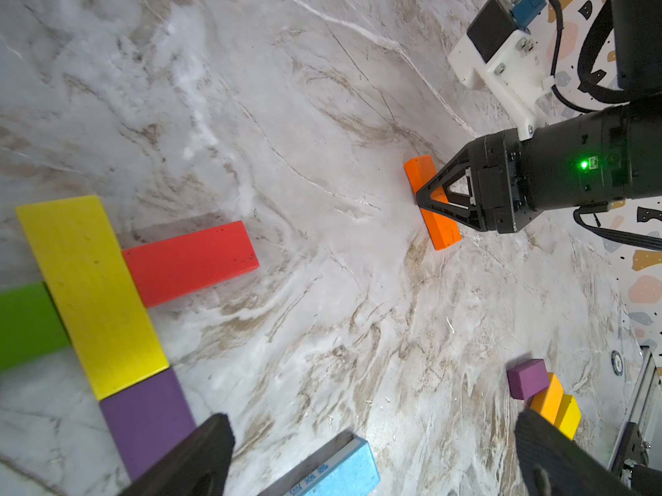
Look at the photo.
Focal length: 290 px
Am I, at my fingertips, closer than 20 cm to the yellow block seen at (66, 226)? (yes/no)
Yes.
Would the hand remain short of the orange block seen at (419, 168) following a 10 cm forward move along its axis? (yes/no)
Yes.
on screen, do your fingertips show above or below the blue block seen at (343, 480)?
Above.
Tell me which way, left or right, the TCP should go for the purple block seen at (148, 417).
Left.
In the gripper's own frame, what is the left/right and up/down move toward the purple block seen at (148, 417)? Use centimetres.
Left 10.8 cm; down 3.5 cm.
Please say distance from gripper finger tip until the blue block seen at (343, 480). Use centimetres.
12.1 cm.
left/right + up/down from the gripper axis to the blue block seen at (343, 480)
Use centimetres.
Left 1.9 cm; down 11.1 cm.
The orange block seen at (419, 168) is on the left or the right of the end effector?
Right.
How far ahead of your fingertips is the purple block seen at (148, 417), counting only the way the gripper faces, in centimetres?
2.9 cm.
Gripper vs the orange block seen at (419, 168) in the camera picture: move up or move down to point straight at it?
Up.
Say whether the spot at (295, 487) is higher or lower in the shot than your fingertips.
Lower.
